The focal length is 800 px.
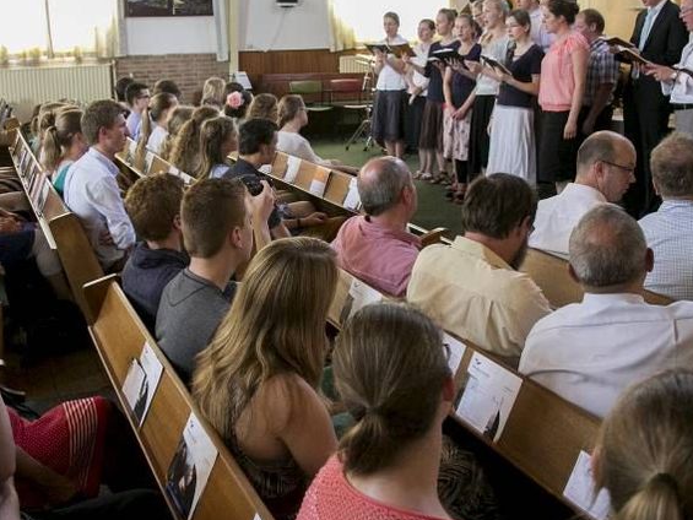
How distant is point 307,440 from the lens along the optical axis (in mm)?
1610

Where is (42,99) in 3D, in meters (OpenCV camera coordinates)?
(-3.88, -2.04, 9.88)

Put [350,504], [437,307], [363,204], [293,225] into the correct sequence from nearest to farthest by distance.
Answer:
[350,504] → [437,307] → [363,204] → [293,225]

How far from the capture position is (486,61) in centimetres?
589

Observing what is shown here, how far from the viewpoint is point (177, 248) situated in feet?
8.72

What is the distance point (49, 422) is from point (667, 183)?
79.0 inches

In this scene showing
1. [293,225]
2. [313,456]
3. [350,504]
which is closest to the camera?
[350,504]

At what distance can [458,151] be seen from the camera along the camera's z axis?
7.04 meters

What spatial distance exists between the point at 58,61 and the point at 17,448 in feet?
29.7

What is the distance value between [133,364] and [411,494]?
1118mm

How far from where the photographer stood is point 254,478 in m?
1.66

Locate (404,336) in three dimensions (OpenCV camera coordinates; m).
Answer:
(0.09, 0.12, 1.29)

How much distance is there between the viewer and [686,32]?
5.52 metres

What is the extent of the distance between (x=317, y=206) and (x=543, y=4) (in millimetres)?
2324

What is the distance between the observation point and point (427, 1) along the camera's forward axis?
39.6ft

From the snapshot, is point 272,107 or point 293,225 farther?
point 272,107

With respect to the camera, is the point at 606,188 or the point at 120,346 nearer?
the point at 120,346

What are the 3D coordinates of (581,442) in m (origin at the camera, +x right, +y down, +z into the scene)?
(0.45, 0.35, 1.62)

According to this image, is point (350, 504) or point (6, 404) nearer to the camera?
point (350, 504)

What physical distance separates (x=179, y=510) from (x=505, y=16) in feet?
18.6

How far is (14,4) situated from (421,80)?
5448 millimetres

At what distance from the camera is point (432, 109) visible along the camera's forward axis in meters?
7.61

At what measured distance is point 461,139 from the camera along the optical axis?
699 cm
